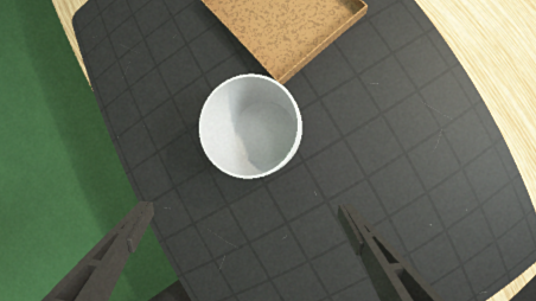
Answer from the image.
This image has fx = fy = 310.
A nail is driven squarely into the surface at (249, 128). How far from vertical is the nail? About 0°
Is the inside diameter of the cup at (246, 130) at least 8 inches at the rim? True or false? False
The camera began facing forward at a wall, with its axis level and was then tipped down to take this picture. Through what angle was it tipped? About 78°
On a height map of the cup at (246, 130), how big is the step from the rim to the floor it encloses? About 3 inches
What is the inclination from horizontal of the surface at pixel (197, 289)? About 0°
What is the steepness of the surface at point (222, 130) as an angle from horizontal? About 79°
